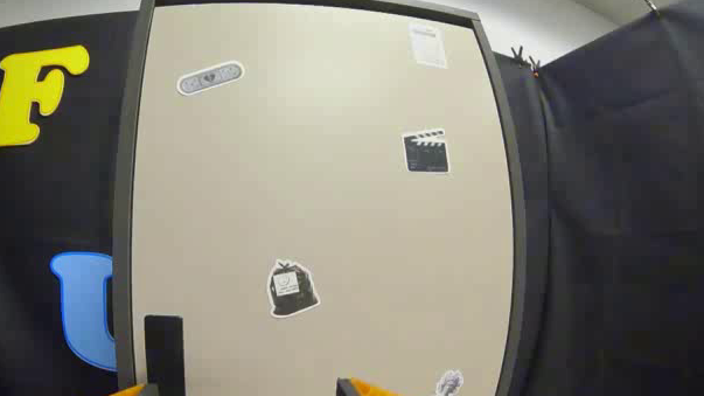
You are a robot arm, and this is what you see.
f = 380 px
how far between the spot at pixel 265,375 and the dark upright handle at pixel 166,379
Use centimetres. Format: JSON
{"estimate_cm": 8.4}
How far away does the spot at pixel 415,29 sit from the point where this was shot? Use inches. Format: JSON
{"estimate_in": 14.2}
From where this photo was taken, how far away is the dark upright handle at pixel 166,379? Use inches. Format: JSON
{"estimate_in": 9.9}
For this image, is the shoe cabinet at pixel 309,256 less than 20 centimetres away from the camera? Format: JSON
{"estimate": false}
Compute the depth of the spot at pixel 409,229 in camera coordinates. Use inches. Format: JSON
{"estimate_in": 12.4}
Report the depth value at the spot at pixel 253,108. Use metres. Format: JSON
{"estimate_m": 0.308}
